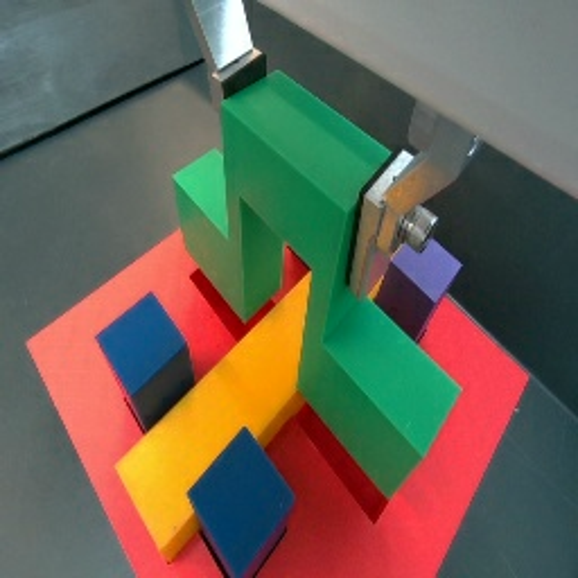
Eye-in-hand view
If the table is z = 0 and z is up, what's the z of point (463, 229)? 1.8 inches
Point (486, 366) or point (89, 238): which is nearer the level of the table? Point (89, 238)
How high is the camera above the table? 10.0 inches
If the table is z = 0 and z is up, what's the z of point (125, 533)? 2.1 inches
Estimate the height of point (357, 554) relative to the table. 2.2 inches
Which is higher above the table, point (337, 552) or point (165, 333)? Point (165, 333)
